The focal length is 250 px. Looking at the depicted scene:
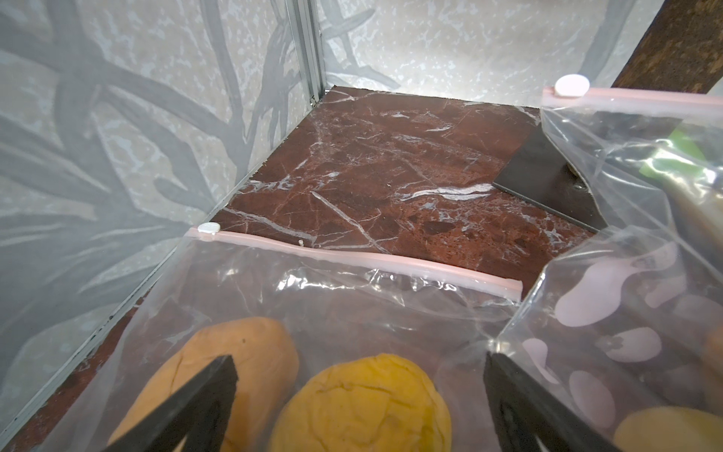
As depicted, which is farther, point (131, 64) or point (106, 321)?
point (106, 321)

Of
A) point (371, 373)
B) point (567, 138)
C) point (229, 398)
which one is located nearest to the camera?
point (229, 398)

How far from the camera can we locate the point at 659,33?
0.552ft

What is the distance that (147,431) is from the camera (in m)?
0.063

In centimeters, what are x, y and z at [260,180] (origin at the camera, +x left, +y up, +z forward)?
(10.9, 4.6, 27.9)

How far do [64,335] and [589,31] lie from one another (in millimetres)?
611

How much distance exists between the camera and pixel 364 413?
0.338ft

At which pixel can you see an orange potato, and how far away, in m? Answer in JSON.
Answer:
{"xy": [242, 352], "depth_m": 0.118}

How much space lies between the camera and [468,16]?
0.330 m

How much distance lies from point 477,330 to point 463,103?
30.6cm

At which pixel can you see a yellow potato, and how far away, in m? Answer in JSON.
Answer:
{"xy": [363, 403], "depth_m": 0.105}

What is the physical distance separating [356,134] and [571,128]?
0.233m

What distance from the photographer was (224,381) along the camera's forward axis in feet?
0.293

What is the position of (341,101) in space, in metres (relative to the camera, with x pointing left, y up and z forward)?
(0.027, 0.176, 0.385)

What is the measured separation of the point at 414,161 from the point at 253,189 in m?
0.179

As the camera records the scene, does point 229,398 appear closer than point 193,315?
Yes

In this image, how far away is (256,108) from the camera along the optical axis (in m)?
0.358

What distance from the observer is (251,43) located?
32.6cm

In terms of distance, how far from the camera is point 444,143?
11.96 inches
